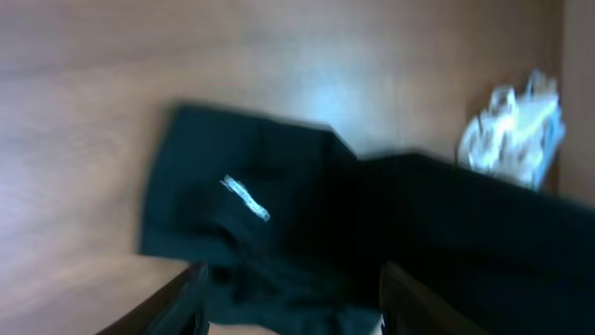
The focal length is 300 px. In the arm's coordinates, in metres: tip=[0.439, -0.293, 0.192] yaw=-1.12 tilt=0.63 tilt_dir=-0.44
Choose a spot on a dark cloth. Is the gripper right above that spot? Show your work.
Dark cloth: at (513, 255)
Going straight down, the gripper lands at: (188, 190)
Gap right in the picture ≈ 0.199 m
Gap up in the picture ≈ -0.039 m
Picture right, in the arm's axes = (cos(yaw), sin(yaw)) = (cos(-1.12), sin(-1.12)) = (0.436, -0.900)
Picture up, in the arm's axes = (-sin(yaw), cos(yaw)) = (0.900, 0.436)
Move = gap right * picture right + gap up * picture up = 0.199 * (0.436, -0.900) + (-0.039) * (0.900, 0.436) = (0.052, -0.196) m
Target = tip + move = (0.439, -0.293) + (0.052, -0.196) = (0.491, -0.489) m
Distance to move = sqrt(0.052^2 + (-0.196)^2) = 0.203 m
Lined up (within 0.02 m)? 0.203 >= 0.02, so no
